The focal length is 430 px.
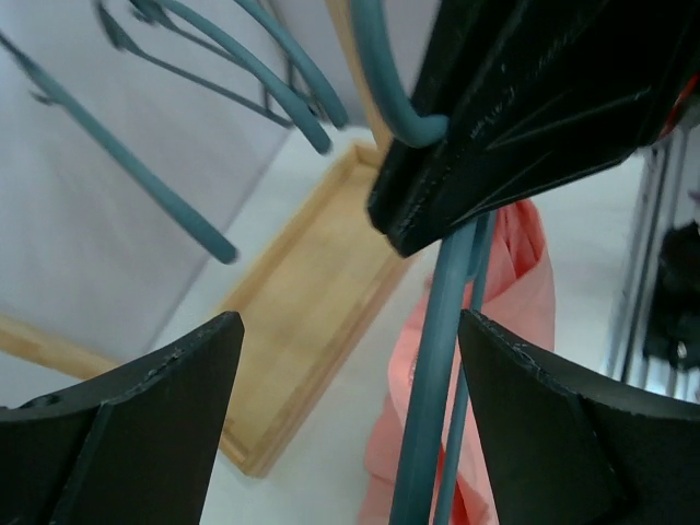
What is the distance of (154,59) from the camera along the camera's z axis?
0.68 m

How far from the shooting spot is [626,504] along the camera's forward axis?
6.2cm

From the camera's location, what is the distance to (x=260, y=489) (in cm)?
59.5

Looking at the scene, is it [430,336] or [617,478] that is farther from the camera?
[430,336]

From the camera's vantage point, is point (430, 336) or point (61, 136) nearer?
point (430, 336)

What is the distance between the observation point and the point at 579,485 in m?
0.07

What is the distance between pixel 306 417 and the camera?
2.051 feet

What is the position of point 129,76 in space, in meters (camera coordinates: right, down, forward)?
(-0.331, -0.276, 0.650)

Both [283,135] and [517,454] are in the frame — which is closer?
[517,454]

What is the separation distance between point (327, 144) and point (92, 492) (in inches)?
11.88

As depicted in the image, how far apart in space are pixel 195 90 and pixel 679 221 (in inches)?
31.51

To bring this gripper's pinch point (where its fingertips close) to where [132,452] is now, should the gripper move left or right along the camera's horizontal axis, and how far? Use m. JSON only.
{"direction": "left", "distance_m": 0.036}

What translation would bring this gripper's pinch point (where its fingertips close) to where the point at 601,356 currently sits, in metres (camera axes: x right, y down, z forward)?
(0.335, 0.111, 0.404)

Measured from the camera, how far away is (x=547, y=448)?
0.265ft

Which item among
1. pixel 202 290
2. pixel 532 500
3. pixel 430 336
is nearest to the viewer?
pixel 532 500

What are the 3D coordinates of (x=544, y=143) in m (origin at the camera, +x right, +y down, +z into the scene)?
(0.054, -0.032, 0.118)

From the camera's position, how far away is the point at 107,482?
0.07 metres

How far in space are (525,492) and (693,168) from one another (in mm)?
765

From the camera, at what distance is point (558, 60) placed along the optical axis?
3.97 inches

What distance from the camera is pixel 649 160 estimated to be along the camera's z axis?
2.255 ft

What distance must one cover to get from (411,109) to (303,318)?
24.98 inches

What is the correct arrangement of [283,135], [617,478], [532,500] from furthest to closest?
[283,135], [532,500], [617,478]

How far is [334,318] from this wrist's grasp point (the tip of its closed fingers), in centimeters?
55.1

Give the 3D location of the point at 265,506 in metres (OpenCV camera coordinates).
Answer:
(-0.113, 0.342, 0.581)

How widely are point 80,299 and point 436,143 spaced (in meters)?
0.71

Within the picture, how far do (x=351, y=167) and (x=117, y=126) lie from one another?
408mm

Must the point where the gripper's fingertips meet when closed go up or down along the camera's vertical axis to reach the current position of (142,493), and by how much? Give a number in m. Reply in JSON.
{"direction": "down", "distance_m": 0.027}
